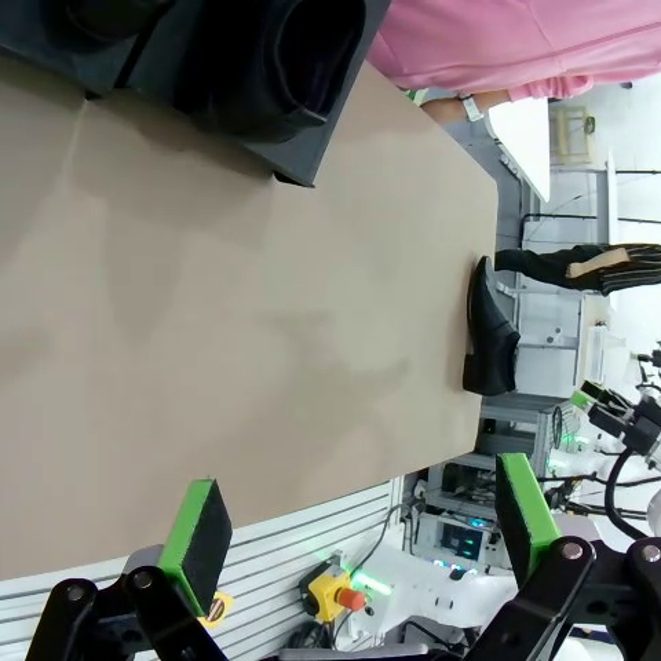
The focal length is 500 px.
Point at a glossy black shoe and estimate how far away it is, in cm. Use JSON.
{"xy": [490, 368], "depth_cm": 93.5}
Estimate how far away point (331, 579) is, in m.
0.81
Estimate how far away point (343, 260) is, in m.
0.61
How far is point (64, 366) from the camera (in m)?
0.34
